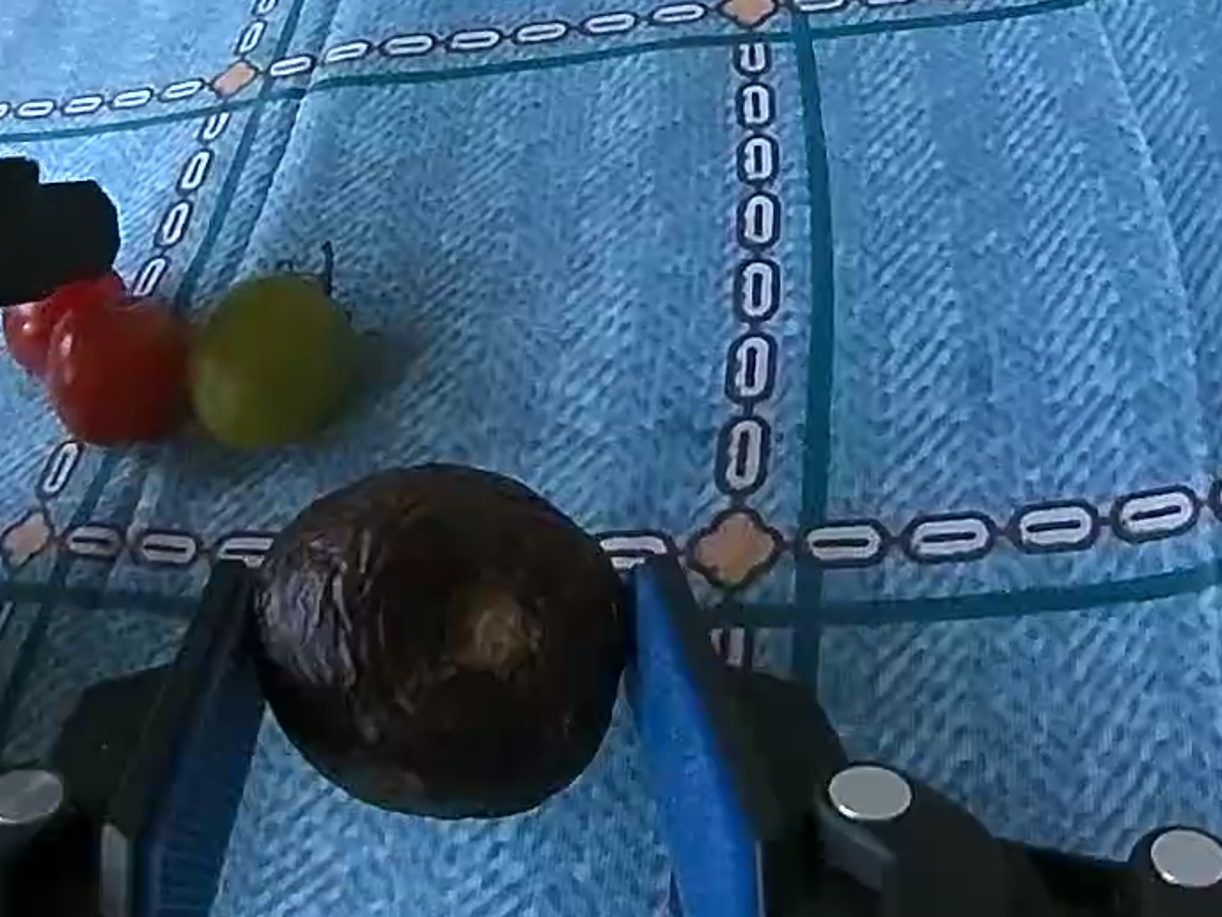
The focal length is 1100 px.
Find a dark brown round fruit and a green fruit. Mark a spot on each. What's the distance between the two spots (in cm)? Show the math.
Dark brown round fruit: pixel (440, 623), depth ≈ 10.6 cm
Green fruit: pixel (274, 359), depth ≈ 17.6 cm
Difference in the image plane ≈ 3.6 cm
Depth difference = 17.6 - 10.6 = 7.0 cm
Distance = √(difference in the image plane² + depth difference²) = √(3.6² + 7.0²) = 7.9 cm
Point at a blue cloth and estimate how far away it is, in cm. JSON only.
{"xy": [1210, 286], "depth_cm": 14.7}
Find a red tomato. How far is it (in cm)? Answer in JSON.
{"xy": [105, 286], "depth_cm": 19.7}
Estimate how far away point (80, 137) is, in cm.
27.2
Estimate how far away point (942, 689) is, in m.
0.127
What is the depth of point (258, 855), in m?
0.140
